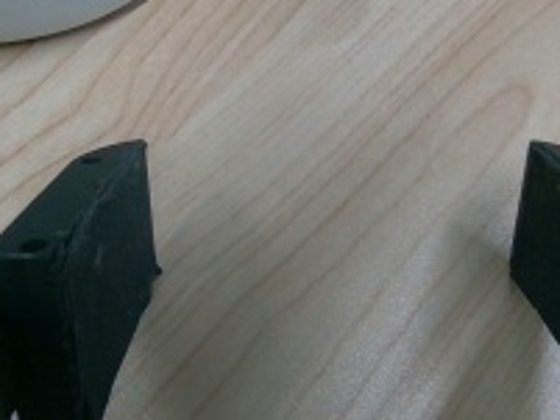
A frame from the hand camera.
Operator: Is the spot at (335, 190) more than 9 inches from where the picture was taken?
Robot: No.
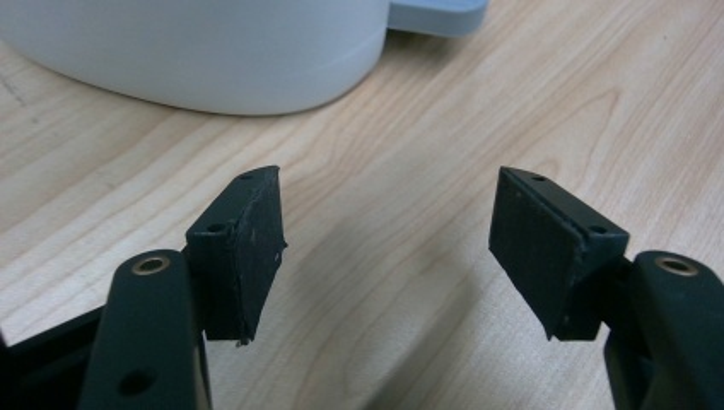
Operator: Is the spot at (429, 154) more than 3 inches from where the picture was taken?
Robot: Yes.
